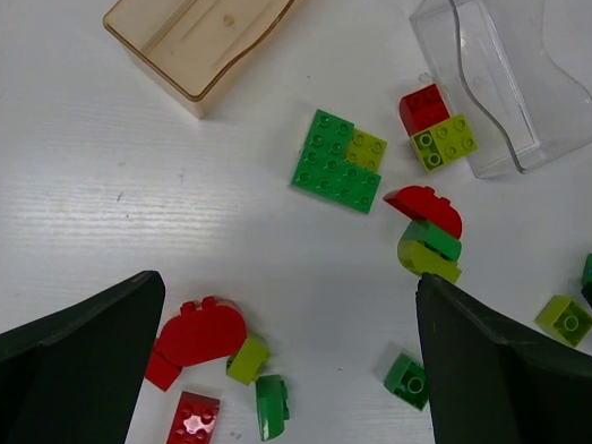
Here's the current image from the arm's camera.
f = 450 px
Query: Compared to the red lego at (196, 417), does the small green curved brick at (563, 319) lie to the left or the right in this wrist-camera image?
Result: Right.
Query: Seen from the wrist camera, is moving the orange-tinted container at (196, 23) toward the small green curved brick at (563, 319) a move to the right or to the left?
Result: Right.
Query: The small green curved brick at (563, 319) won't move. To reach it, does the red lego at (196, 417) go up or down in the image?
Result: Up.
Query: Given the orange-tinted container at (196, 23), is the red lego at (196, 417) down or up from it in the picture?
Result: Down.
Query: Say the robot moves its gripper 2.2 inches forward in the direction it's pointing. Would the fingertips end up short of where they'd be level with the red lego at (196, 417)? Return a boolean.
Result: False
